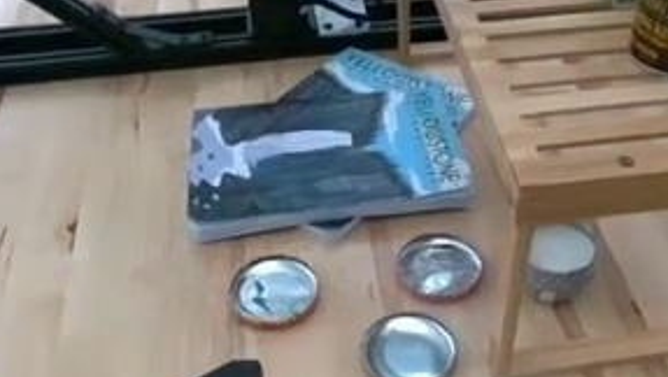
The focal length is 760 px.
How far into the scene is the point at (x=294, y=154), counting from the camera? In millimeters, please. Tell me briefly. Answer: From the lens, the point at (x=294, y=154) is about 632mm away.
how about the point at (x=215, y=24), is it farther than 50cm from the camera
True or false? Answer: true
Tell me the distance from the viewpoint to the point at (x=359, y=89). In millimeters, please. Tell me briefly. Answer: The estimated depth of the point at (x=359, y=89) from the camera is 702mm.
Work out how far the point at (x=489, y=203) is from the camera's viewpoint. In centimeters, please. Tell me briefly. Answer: The z-distance from the camera to the point at (x=489, y=203) is 58.9cm.
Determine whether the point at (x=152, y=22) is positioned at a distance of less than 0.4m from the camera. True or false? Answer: false
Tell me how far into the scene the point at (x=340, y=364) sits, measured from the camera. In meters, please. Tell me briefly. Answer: In this image, the depth of the point at (x=340, y=364) is roughly 0.485m.
